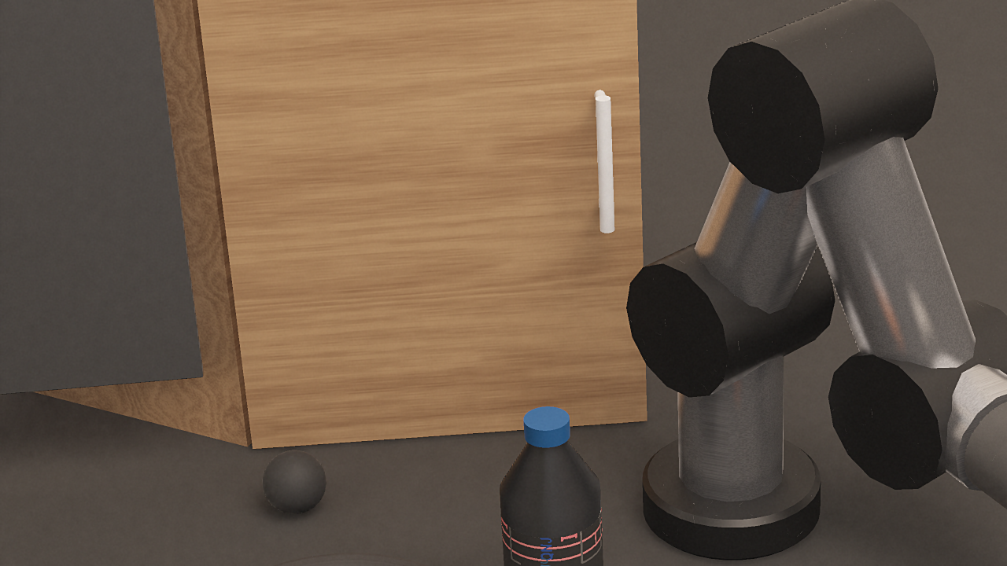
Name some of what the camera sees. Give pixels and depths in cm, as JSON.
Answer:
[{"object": "ball", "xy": [294, 482], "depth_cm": 164.1}]

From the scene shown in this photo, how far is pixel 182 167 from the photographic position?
1659 millimetres

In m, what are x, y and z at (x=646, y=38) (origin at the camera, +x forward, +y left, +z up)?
(2.487, -0.161, 0.276)

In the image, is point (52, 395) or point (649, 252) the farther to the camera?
point (649, 252)

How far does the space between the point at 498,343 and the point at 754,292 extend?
285mm

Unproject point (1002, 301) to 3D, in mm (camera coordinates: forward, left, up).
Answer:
(1906, -432, -16)

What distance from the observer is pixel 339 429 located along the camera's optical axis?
174.6 centimetres

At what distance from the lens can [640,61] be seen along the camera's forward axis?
2429 millimetres

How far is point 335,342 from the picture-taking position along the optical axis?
1.709 meters

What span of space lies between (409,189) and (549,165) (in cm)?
10.6

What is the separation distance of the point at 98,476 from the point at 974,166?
0.921 meters

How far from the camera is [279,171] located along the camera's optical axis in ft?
5.379

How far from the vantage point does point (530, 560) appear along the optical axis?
4.766ft

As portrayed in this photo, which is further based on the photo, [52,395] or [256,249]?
[52,395]

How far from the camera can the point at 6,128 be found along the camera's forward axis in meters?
1.591

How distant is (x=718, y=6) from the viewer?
100.96 inches

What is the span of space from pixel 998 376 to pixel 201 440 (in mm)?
650

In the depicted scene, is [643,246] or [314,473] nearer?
[314,473]
